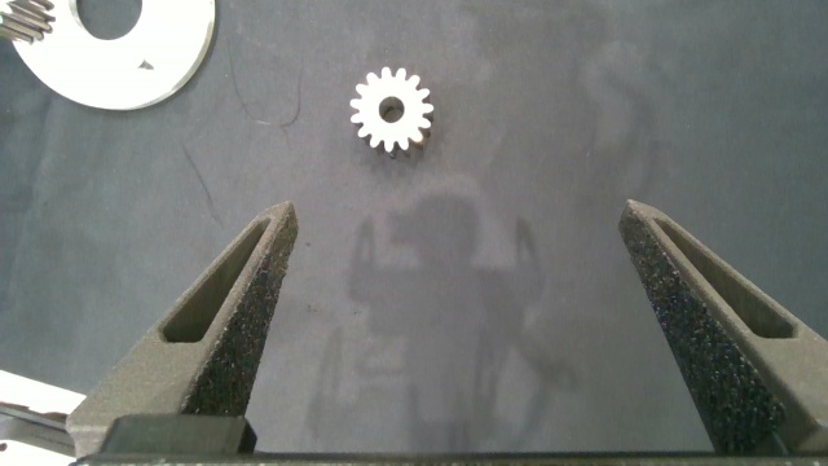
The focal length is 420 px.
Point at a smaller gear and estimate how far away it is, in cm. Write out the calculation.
Pixel: (392, 105)
Edge pixels: (392, 71), (392, 154)
Apparent size = 154 − 71 = 83 px
Real size ≈ 4.8 cm
Depth = focal length × real size / apparent size = 420 × 4.8 / 83 = 24.3 cm
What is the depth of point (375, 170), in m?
0.28
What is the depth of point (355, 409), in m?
0.30
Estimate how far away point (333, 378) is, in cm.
29.9
